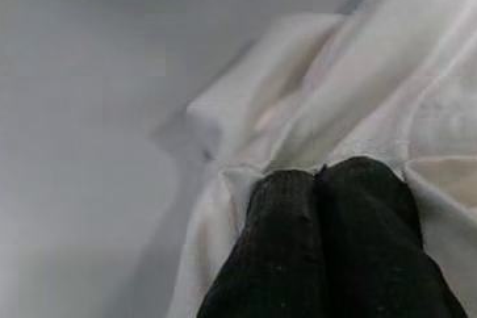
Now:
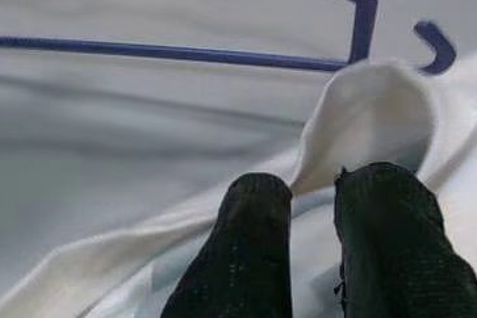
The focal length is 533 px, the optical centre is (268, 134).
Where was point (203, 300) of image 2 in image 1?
on the gripper
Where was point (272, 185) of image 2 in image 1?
on the gripper
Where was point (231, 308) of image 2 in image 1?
on the gripper
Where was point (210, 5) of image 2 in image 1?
out of view
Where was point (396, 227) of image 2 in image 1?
on the gripper
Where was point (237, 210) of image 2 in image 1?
on the gripper
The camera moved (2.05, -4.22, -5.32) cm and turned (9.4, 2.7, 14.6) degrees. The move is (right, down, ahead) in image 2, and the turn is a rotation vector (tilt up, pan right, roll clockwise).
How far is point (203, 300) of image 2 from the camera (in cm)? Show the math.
In image 1: it moves with the camera, so can't triangulate
Depth by eye: about 6.5 cm
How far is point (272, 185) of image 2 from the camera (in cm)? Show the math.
In image 1: it moves with the camera, so can't triangulate
Depth by eye: about 9.4 cm
